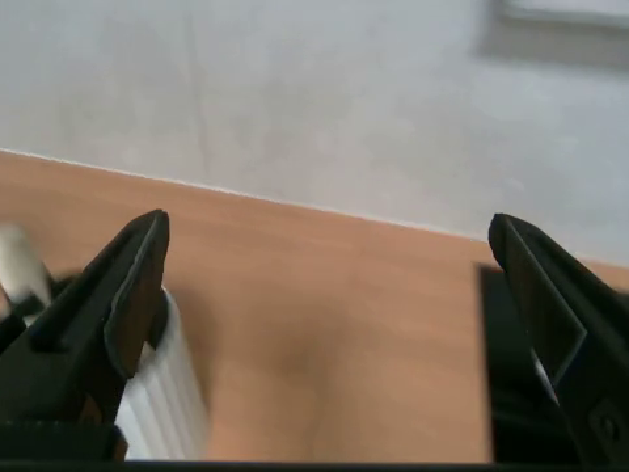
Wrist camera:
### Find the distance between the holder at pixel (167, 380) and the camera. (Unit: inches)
approx. 13.9 in

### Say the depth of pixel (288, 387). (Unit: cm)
approx. 48.4 cm

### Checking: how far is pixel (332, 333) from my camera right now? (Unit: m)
approx. 0.548 m

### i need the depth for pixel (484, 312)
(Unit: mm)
approx. 588 mm

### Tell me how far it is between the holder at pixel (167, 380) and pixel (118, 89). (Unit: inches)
approx. 21.3 in

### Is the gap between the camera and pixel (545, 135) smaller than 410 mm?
no

